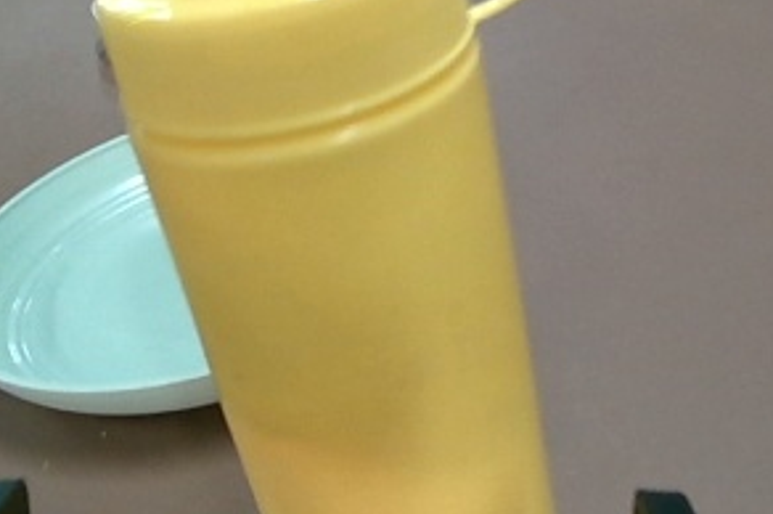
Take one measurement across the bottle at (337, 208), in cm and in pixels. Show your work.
True size: about 5.7 cm
Edge pixels: (175, 254), (499, 163)
Size in the image = sqrt((499 - 175)^2 + (254 - 163)^2) = 337 px
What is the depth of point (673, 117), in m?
0.442
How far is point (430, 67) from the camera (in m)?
0.154
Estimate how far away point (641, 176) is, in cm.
40.4
